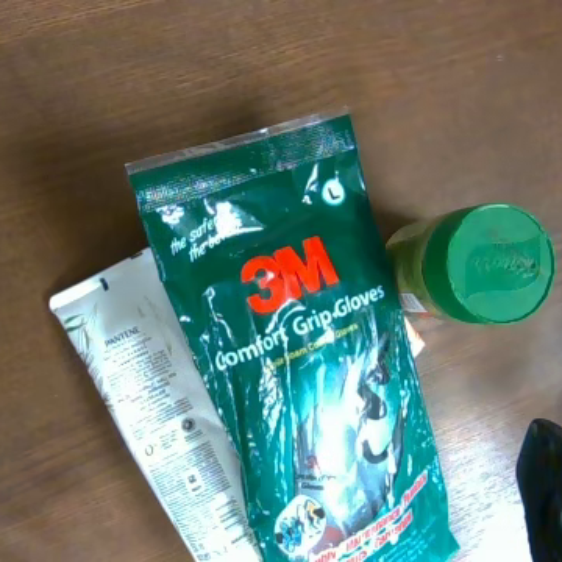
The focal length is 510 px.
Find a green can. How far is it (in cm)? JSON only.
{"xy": [473, 256], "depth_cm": 26.8}
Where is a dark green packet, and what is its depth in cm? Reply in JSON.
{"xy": [264, 241], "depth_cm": 27.3}
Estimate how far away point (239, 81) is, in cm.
33.9
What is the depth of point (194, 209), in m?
0.257
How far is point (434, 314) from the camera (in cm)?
29.6
